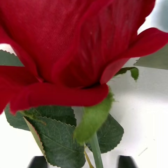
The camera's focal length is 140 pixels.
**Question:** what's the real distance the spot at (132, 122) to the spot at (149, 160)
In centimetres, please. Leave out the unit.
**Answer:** 4.7

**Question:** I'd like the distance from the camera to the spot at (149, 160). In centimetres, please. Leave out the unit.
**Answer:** 12.8

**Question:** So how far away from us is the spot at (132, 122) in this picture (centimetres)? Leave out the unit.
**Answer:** 11.8

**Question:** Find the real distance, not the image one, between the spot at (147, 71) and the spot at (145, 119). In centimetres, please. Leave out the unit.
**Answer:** 4.2

